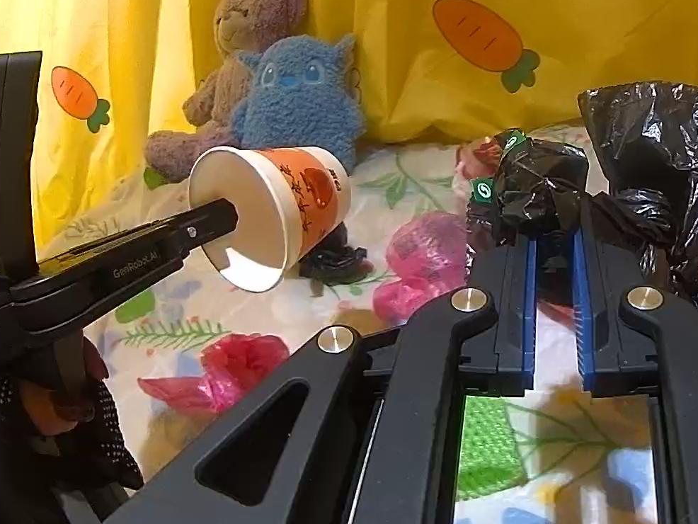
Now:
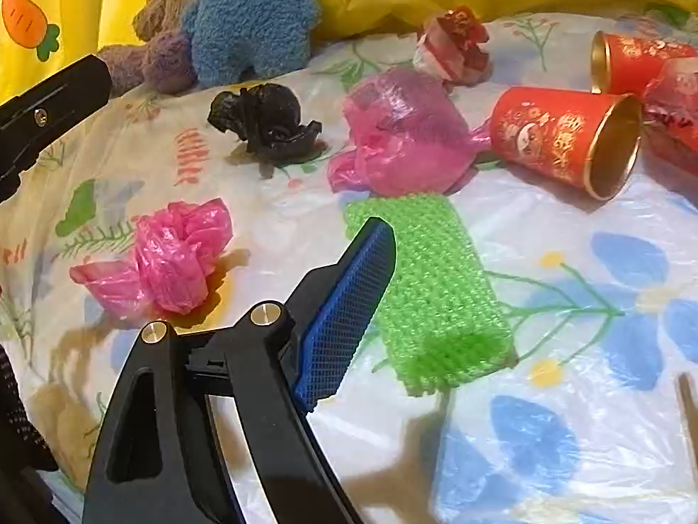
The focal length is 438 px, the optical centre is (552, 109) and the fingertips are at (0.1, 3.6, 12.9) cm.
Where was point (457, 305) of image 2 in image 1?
[478, 444]
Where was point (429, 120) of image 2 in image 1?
[462, 270]
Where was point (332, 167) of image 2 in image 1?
[377, 294]
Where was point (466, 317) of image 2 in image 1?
[484, 455]
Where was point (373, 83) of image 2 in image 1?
[412, 232]
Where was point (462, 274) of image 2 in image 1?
[485, 417]
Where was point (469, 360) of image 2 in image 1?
[488, 480]
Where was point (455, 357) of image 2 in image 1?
[475, 480]
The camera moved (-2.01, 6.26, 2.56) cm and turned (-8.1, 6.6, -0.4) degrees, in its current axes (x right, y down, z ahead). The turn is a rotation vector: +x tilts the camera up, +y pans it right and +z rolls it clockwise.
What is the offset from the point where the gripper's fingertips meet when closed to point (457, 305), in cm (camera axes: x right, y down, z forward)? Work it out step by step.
Match in image 1: (478, 444)
Lens distortion: too large to triangulate
Depth ≈ 15.5 cm
Right of the camera ≈ -3.7 cm
Down from the camera ≈ 7.6 cm
From the fingertips = (right, down, depth) - fingertips = (-3.7, 7.6, 15.5) - (0.1, 3.6, 12.9) = (-3.8, 4.0, 2.6) cm
Between the fingers? no
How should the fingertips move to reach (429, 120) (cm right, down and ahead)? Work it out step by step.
Match in image 1: (462, 270)
Lens distortion: too large to triangulate
Depth ≈ 26.4 cm
Right of the camera ≈ -7.6 cm
Down from the camera ≈ 0.7 cm
From the fingertips = (right, down, depth) - fingertips = (-7.6, 0.7, 26.4) - (0.1, 3.6, 12.9) = (-7.7, -2.9, 13.5) cm
Between the fingers? no
